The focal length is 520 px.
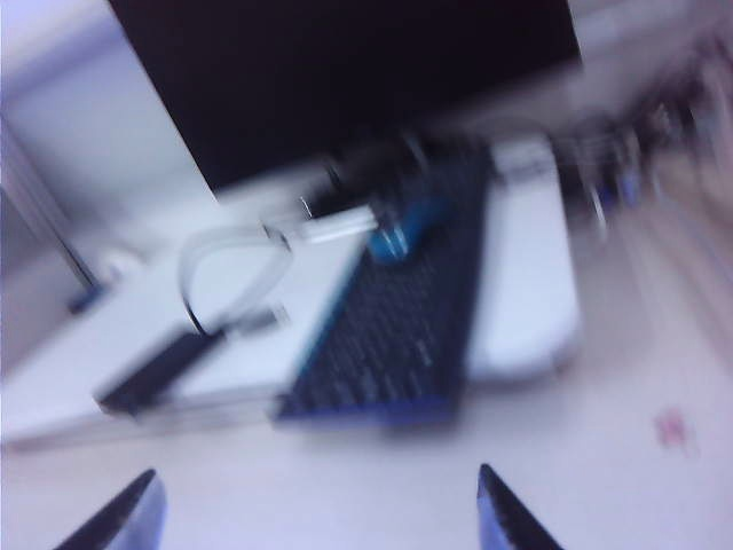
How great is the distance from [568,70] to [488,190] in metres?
0.16

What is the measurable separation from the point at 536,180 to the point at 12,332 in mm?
914

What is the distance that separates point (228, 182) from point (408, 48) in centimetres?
33.1

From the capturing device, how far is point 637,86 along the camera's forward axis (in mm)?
665

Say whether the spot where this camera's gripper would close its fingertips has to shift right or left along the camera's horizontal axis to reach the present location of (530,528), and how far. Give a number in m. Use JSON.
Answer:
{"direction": "right", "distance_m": 0.033}

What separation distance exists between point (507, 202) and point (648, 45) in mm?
295

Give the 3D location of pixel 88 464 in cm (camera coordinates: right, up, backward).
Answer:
(-30.1, -20.2, -55.3)

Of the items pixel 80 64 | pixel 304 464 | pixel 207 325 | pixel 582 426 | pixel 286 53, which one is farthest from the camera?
pixel 80 64

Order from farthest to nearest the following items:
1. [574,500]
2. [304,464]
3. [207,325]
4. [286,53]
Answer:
[286,53]
[207,325]
[304,464]
[574,500]

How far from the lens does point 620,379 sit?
37.6 cm

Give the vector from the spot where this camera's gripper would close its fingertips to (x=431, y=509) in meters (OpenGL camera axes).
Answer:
(0.047, -0.118, -0.249)

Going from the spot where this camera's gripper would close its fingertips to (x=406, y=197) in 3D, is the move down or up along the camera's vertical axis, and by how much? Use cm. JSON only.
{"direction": "up", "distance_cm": 12.7}

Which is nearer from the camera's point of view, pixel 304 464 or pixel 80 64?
pixel 304 464

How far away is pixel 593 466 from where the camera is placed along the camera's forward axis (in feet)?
1.07

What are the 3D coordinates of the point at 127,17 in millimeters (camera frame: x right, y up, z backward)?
(-324, 337, -690)

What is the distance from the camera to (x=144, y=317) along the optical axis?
0.70 meters

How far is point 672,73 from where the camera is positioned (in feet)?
2.13

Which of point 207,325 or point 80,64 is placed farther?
point 80,64

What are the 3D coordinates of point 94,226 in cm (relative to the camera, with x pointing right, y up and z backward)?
(-53.6, 9.0, -100.7)

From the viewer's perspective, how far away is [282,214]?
87.9 centimetres

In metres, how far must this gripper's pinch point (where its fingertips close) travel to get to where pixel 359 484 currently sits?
0.32

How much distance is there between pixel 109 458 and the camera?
547 millimetres

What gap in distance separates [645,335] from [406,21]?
425 mm

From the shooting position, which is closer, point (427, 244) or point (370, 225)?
point (427, 244)

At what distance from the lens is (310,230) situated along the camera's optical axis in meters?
0.74

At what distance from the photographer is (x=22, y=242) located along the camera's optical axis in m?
0.97

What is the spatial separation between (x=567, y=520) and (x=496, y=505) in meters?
0.26
